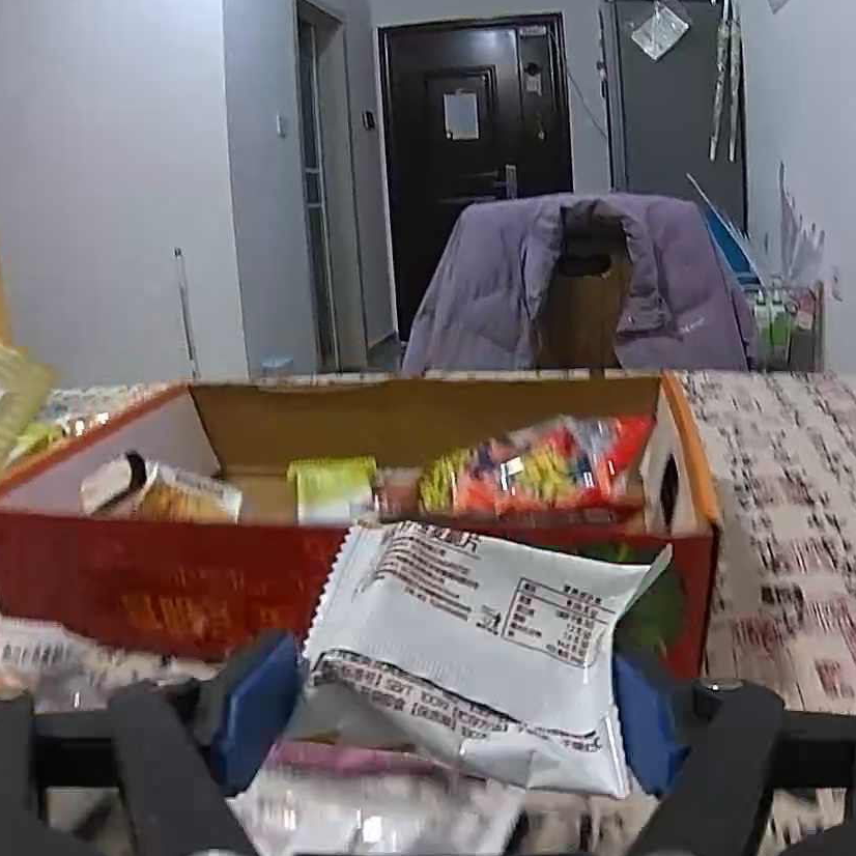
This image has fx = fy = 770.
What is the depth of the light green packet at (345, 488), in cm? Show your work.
Real size ≈ 4.5 cm
Edge pixels: (294, 492), (373, 487)
Size in pixels = √((373 − 294)² + (492 − 487)²) = 79 px
Distance from the camera = focal length × real size ÷ size in pixels = 770 × 4.5 ÷ 79 = 43.9 cm
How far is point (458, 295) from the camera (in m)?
1.302
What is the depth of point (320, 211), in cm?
383.9
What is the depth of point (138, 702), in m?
0.086
